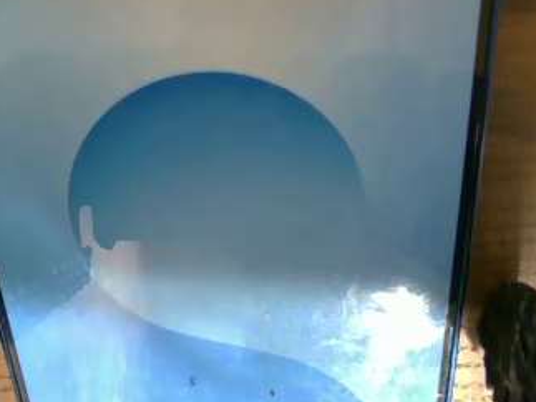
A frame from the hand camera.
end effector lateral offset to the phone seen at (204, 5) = 0.3 cm left
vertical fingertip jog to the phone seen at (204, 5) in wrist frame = 5.4 cm up
